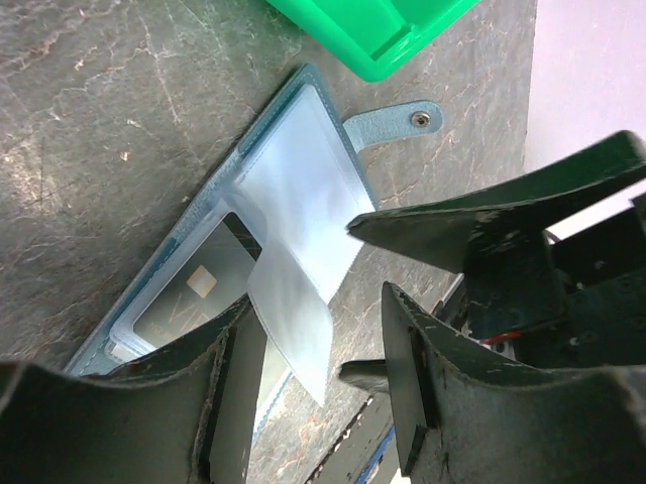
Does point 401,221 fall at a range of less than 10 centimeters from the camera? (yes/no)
No.
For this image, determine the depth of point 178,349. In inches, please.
3.4 inches.
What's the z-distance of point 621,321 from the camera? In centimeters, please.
14.4 centimeters.
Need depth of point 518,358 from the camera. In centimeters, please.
18.2 centimeters.
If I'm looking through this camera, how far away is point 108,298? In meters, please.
0.128 meters.
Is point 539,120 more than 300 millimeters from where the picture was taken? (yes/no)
Yes.
